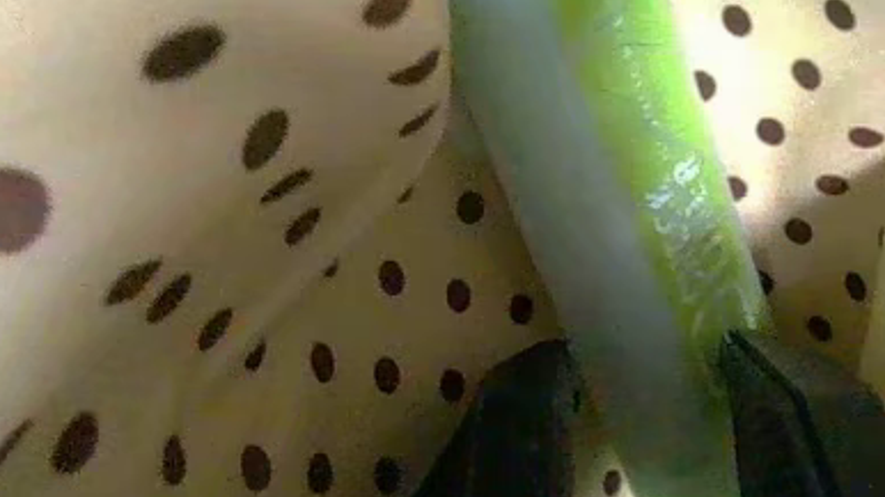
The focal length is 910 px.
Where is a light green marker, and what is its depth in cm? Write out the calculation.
Position in the image: (615, 147)
Edges: (533, 260), (729, 197)
Apparent size = sqrt((729 - 533)^2 + (260 - 197)^2) = 206 px
Physical size: about 2.3 cm
Distance from the camera = focal length * physical size / apparent size = 910 * 2.3 / 206 = 10.2 cm
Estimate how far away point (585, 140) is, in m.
0.10
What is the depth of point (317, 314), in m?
0.09
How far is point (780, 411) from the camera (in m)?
0.08
